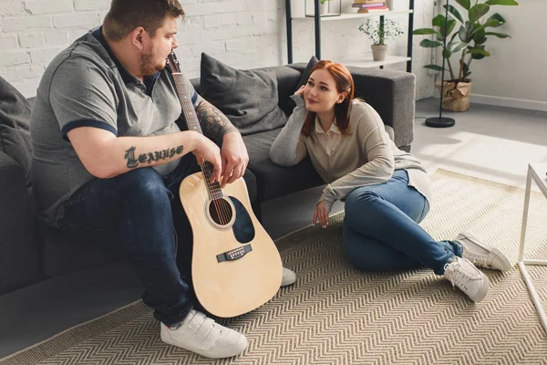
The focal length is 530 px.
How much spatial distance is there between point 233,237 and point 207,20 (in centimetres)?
176

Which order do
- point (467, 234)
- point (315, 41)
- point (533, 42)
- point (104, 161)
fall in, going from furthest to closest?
point (533, 42)
point (315, 41)
point (467, 234)
point (104, 161)

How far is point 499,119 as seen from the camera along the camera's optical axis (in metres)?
3.95

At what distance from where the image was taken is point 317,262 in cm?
203

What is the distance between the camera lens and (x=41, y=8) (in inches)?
95.2

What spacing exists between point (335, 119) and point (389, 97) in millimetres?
591

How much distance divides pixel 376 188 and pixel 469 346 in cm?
62

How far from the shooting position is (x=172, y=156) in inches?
60.6

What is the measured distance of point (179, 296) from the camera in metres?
1.51

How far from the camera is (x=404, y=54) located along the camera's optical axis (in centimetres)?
446

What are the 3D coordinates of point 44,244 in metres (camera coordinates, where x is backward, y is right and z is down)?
(-1.62, -0.70, 0.19)

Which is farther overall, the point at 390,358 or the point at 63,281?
the point at 63,281

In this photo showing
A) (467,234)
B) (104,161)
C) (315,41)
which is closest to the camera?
(104,161)

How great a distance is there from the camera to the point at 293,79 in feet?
9.33

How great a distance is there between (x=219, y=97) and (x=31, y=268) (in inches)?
48.4

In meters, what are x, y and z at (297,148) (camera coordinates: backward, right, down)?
(-2.16, 0.10, -0.14)

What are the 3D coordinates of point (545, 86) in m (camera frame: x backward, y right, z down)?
(-4.07, 2.08, -0.74)

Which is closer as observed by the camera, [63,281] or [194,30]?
[63,281]

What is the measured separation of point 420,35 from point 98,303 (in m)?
3.67

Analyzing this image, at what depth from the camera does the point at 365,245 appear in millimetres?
1899

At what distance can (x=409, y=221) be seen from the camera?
180cm

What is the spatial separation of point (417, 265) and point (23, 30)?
77.5 inches
